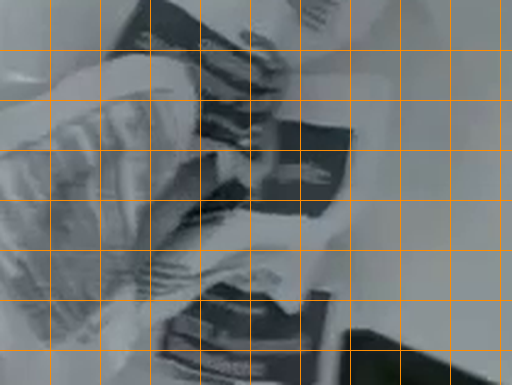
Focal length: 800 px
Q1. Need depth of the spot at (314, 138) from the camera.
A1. 15.7 cm

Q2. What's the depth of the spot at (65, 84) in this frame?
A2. 14.4 cm

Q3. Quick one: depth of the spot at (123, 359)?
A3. 15.4 cm

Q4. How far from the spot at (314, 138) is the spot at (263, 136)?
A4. 1.0 cm

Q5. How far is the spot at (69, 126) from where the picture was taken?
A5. 14.3 cm

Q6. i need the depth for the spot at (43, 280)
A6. 14.6 cm

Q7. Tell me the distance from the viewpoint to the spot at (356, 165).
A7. 16.0 cm

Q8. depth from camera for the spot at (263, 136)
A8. 15.5 cm

